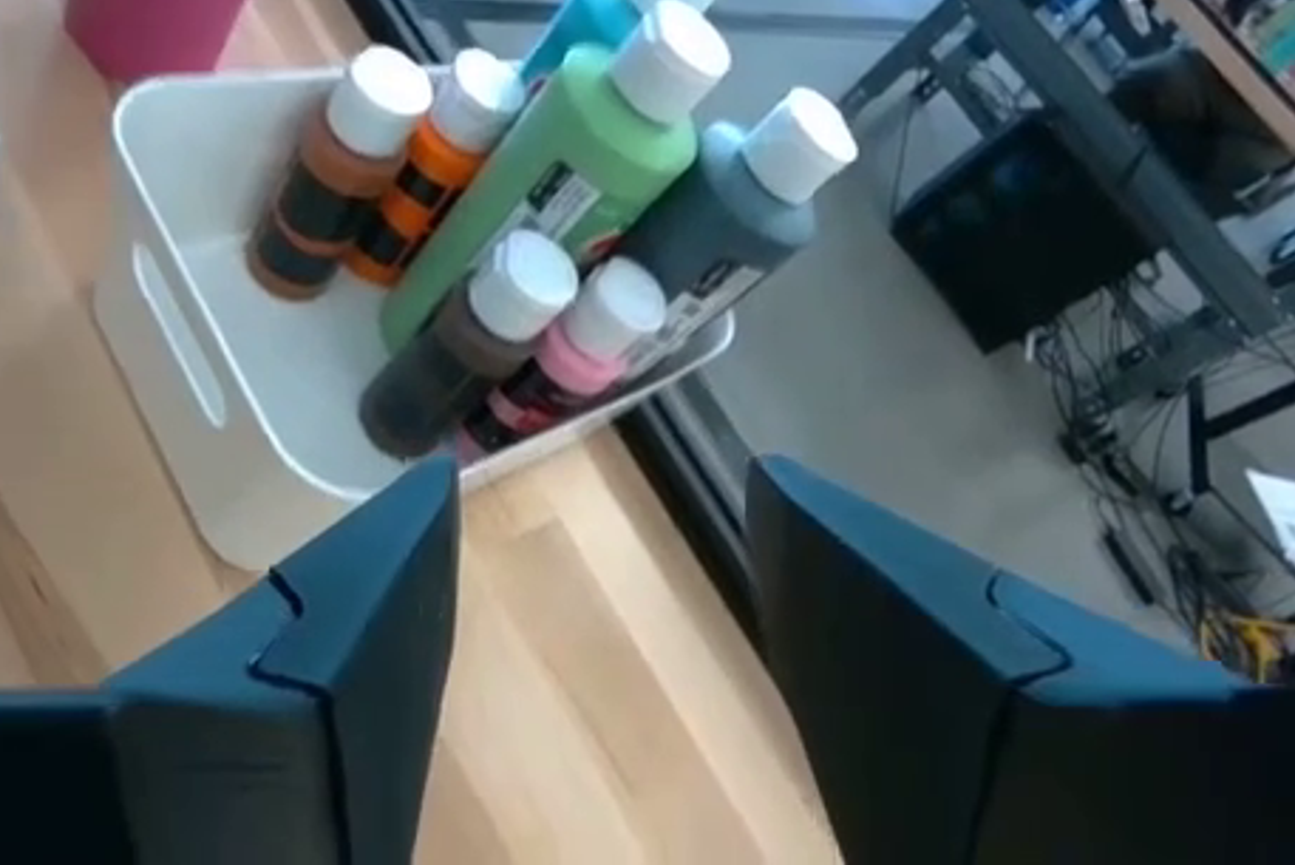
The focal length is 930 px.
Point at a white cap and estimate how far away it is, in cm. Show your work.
Position in the image: (797, 146)
Edges: (762, 185), (837, 110)
Apparent size = √((837 - 762)² + (185 - 110)²) = 106 px
Real size ≈ 3.2 cm
Distance from the camera = focal length × real size / apparent size = 930 × 3.2 / 106 = 28.1 cm
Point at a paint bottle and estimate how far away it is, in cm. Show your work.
Position in the image: (355, 131)
Edges: (299, 150), (379, 199)
Apparent size = √((379 - 299)² + (199 - 150)²) = 94 px
Real size ≈ 2.9 cm
Distance from the camera = focal length × real size / apparent size = 930 × 2.9 / 94 = 28.7 cm
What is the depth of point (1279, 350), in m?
2.795
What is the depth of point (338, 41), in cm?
44.4
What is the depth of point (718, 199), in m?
0.280
